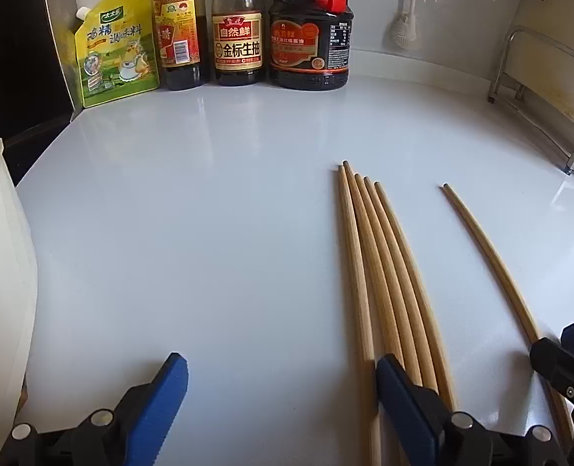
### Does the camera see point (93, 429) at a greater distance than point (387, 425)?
No

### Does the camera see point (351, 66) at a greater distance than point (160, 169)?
Yes

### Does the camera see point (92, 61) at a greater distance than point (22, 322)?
Yes

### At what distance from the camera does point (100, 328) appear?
12.5 centimetres

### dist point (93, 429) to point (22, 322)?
8.6 centimetres

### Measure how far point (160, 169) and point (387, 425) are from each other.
22.2 centimetres

